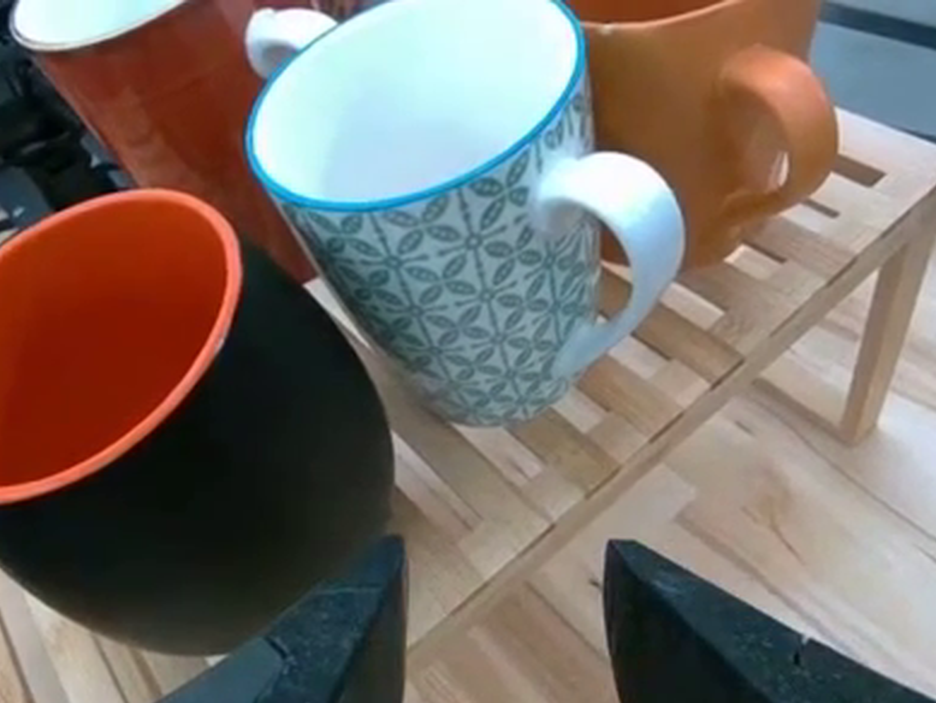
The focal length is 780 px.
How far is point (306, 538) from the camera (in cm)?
18.8
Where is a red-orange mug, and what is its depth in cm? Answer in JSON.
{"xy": [114, 412], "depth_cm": 22.8}
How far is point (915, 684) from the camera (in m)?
0.337
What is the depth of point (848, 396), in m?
0.381
